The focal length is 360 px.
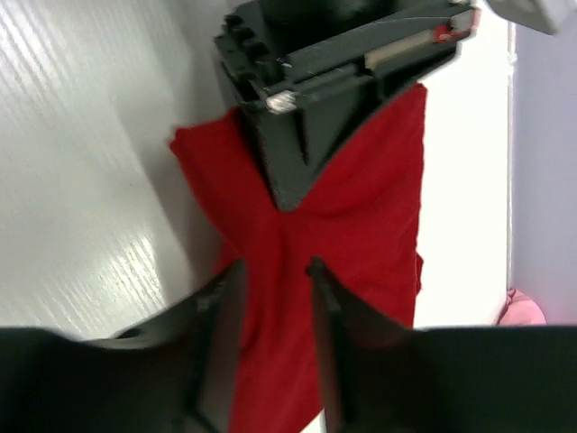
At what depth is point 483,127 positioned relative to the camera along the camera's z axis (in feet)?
1.295

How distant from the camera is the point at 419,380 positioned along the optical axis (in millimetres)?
31

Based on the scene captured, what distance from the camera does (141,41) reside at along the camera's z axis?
16.7 centimetres

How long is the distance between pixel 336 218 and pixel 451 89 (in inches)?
8.06

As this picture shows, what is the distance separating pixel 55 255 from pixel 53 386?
6.18 inches

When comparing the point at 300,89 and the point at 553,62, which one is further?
the point at 553,62

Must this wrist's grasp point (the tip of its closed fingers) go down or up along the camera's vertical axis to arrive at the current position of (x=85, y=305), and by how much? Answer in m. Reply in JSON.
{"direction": "down", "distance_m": 0.023}

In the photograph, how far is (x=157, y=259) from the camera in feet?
0.634

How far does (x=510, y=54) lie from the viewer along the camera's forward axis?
1.375 feet

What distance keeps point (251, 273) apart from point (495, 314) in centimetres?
48.9

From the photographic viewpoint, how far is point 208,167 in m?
0.175

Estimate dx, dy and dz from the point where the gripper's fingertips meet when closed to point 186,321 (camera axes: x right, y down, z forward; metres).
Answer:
(-0.019, 0.005, -0.067)

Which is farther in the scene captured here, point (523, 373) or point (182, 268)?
point (182, 268)

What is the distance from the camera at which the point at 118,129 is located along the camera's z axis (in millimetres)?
168

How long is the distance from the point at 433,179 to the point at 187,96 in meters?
0.255

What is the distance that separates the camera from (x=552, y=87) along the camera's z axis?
41.5 centimetres

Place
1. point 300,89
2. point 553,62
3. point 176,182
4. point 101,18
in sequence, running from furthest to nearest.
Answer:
point 553,62, point 176,182, point 101,18, point 300,89

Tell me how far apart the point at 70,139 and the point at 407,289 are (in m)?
0.271

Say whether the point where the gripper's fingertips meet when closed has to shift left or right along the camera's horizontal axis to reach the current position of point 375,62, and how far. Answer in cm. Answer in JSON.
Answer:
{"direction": "right", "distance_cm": 3.8}

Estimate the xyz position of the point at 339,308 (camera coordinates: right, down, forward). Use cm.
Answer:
(1.2, 2.3, 9.1)

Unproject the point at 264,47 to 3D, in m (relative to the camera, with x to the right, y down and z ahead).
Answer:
(-0.010, -0.065, 0.134)

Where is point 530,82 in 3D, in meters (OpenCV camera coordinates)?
(0.293, -0.166, 0.429)

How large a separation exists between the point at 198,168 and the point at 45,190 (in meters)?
0.067

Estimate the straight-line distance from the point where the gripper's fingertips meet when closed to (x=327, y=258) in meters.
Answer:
0.087

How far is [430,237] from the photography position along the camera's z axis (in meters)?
0.369

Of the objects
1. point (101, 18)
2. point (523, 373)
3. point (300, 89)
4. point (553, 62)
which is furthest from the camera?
point (553, 62)

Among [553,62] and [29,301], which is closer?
[29,301]
